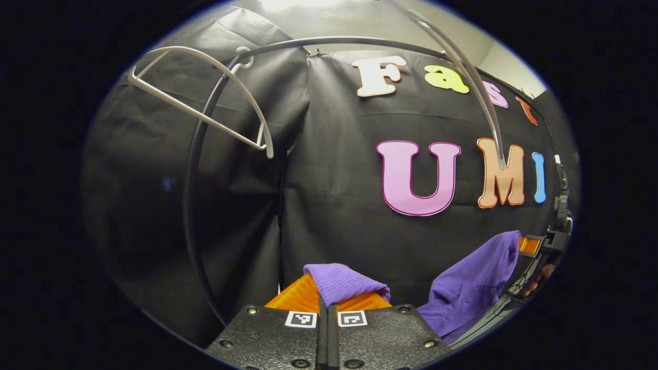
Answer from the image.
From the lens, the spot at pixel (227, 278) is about three hundred thirty millimetres away.
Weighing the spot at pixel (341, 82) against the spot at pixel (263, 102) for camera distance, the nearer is the spot at pixel (263, 102).
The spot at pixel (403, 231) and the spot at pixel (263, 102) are six hundred forty-eight millimetres apart.
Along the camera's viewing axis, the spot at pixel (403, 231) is four hundred eighty-nine millimetres out.
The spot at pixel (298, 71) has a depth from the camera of six hundred eight millimetres.
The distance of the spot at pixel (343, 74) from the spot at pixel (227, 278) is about one thousand millimetres.
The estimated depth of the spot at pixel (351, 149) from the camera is five hundred eighty-four millimetres.
